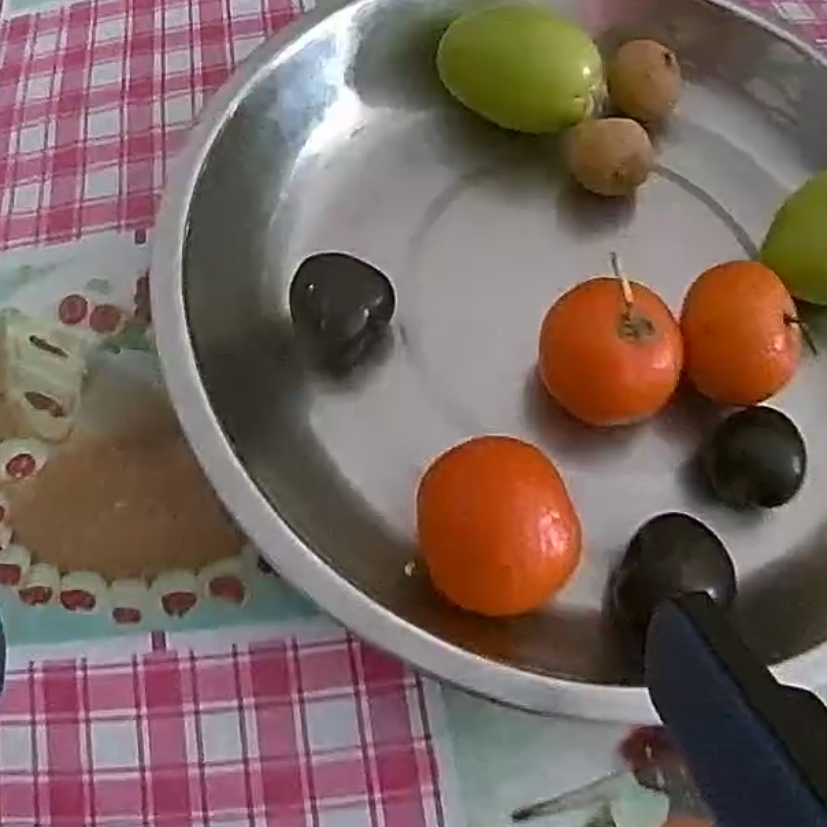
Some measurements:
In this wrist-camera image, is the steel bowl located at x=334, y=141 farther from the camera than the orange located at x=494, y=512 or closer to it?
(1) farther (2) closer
1
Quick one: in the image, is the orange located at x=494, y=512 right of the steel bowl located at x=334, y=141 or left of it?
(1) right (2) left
1
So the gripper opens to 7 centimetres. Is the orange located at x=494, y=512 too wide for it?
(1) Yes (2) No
2
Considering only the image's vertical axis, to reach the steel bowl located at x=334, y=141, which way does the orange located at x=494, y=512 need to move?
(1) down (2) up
2
